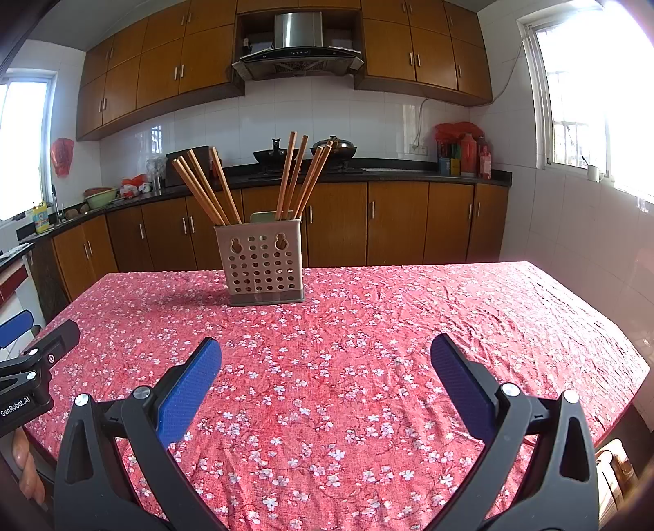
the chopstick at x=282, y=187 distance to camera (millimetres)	327
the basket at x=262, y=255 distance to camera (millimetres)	382
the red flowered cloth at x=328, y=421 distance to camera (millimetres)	215
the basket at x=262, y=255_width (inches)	5.0
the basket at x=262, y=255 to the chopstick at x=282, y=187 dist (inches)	4.4
